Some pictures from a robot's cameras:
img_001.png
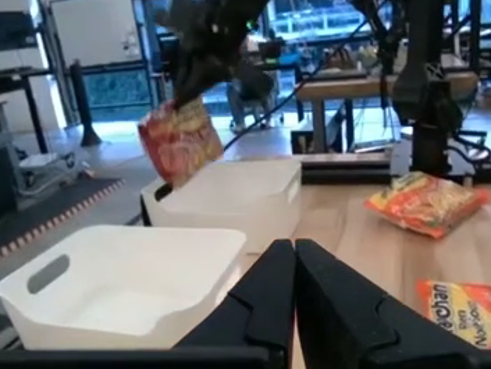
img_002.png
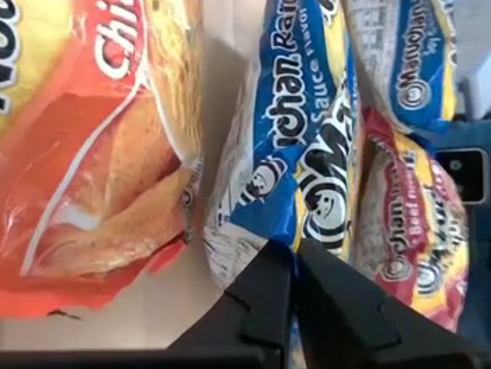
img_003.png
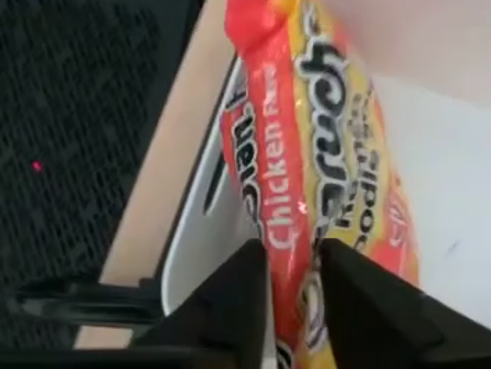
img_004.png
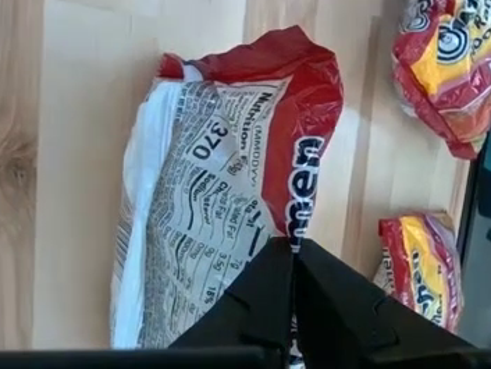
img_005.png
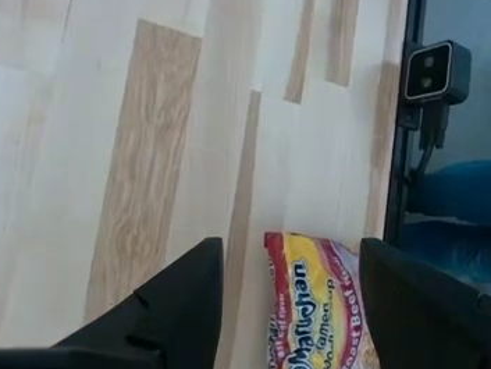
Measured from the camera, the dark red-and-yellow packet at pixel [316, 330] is 300mm away.
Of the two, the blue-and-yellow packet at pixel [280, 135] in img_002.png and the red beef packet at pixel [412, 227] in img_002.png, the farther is the red beef packet.
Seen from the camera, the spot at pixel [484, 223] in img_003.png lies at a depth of 205mm.
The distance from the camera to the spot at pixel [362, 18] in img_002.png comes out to 264mm.
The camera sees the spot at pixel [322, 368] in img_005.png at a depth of 297mm.
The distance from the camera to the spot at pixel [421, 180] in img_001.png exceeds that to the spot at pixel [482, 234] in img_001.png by 83mm.
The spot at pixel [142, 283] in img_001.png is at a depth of 511mm.
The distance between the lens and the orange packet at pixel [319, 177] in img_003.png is 99mm.
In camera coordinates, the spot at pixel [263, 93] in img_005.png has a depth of 345mm.
